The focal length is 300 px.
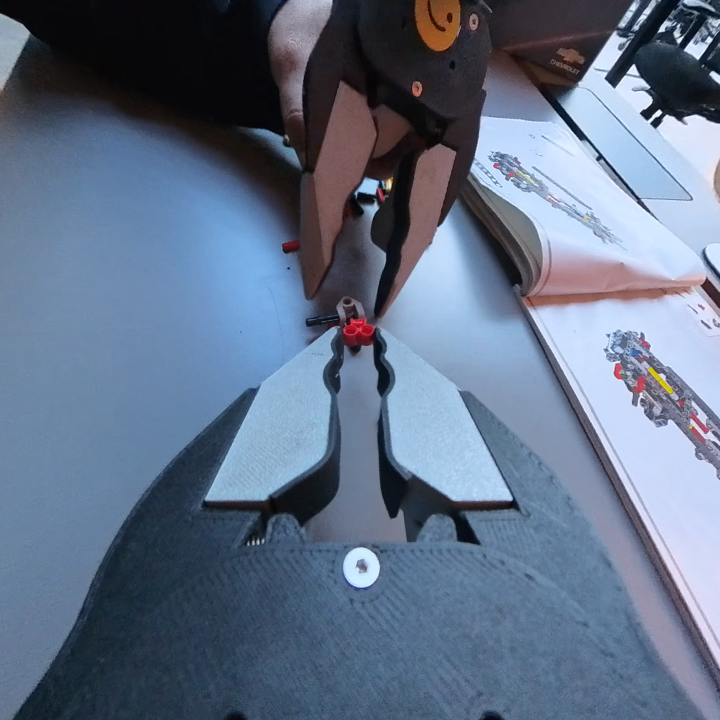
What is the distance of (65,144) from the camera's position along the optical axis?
0.721ft

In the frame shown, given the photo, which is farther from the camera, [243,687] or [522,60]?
[522,60]

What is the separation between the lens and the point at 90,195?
0.204 meters

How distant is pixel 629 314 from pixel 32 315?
405mm

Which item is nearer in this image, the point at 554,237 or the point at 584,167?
the point at 554,237

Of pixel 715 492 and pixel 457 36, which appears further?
pixel 715 492

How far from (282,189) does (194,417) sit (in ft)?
0.624

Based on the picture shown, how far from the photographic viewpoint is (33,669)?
10.7 centimetres

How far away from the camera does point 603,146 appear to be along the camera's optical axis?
394 mm

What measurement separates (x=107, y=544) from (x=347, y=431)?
0.112 m

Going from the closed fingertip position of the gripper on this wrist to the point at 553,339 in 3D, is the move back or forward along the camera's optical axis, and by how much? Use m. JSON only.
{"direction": "forward", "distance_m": 0.067}

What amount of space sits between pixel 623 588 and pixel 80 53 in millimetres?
456

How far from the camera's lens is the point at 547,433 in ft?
0.621

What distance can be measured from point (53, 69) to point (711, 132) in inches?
156.37

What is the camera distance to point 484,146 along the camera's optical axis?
0.312 metres

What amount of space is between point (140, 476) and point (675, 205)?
22.62 inches

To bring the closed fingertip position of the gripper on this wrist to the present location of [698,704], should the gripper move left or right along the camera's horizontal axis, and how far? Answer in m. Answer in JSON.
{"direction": "right", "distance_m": 0.157}

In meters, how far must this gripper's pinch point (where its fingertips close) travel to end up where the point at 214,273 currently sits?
0.111

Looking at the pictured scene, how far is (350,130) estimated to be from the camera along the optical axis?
5.78 inches

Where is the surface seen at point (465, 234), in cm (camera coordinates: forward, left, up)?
(26.1, -9.1, 10.8)

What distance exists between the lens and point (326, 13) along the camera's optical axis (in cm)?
16.8

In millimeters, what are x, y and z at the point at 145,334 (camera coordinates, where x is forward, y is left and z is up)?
(169, 120, 14)

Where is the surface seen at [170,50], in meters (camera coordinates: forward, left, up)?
(0.228, 0.143, 0.234)

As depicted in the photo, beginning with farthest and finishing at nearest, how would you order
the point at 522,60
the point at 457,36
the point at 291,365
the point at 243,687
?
1. the point at 522,60
2. the point at 457,36
3. the point at 291,365
4. the point at 243,687

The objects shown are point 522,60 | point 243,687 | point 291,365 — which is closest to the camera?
point 243,687

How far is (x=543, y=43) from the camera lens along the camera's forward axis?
1.491 ft

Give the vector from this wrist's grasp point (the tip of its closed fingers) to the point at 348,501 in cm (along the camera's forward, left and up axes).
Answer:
(-0.2, 0.5, -8.5)
